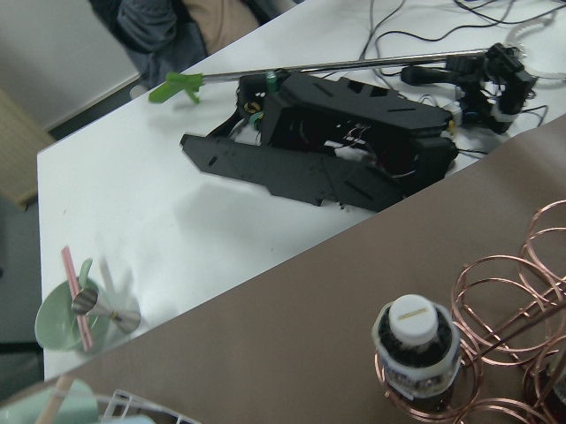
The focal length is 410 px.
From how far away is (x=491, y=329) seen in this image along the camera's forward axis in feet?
1.41

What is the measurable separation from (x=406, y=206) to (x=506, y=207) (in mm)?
115

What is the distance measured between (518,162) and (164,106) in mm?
653

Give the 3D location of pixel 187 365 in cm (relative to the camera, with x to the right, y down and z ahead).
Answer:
(-11.0, 17.2, 46.8)

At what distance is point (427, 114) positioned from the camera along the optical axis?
20.16 inches

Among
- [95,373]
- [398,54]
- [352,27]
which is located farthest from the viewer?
[352,27]

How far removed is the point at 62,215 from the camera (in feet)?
2.48

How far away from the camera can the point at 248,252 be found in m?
0.62

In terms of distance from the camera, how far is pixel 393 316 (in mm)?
275

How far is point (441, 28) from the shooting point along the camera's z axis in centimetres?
78.2

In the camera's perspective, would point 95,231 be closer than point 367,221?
No

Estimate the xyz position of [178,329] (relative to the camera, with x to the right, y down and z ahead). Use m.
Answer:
(-0.126, 0.138, 0.492)

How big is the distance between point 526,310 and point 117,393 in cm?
44.8

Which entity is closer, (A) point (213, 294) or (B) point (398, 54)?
(A) point (213, 294)

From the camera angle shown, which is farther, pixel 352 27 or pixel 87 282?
pixel 352 27

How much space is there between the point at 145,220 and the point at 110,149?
0.678 feet

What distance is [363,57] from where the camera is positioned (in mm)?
788

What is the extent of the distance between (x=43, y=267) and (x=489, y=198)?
0.72 meters

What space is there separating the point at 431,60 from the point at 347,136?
253 mm

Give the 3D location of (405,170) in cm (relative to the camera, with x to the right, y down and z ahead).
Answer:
(15.7, -5.7, 52.9)

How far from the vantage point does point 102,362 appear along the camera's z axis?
0.49 metres

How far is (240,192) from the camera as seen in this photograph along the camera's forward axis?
68.6cm

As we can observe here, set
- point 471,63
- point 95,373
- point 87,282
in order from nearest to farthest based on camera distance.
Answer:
point 95,373, point 471,63, point 87,282
